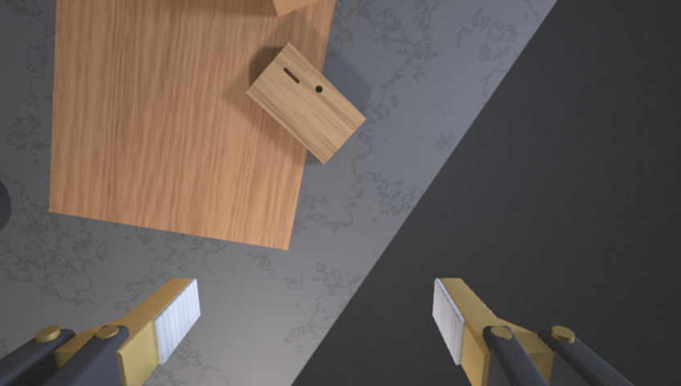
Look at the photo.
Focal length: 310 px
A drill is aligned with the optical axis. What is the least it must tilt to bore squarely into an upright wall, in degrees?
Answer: 76
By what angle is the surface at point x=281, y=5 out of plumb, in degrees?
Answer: 0
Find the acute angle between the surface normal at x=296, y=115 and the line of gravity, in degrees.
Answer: 0
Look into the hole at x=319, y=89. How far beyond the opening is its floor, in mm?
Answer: 15
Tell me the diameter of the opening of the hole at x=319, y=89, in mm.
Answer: 8
